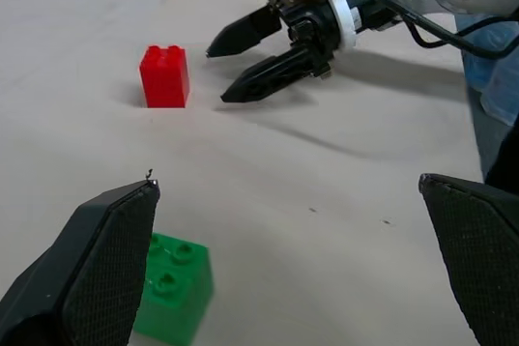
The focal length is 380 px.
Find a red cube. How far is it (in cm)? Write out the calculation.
Position in the image: (163, 68)
Edge pixels: (164, 48), (164, 106)
Span in the image = 106 - 48 = 58 px
Real span ~ 4.7 cm
Depth = focal length * real span / span in the image = 380 * 4.7 / 58 = 30.8 cm
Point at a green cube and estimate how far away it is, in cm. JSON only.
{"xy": [178, 288], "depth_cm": 15.6}
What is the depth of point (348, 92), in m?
0.35
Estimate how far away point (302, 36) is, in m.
0.28
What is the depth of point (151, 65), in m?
0.30
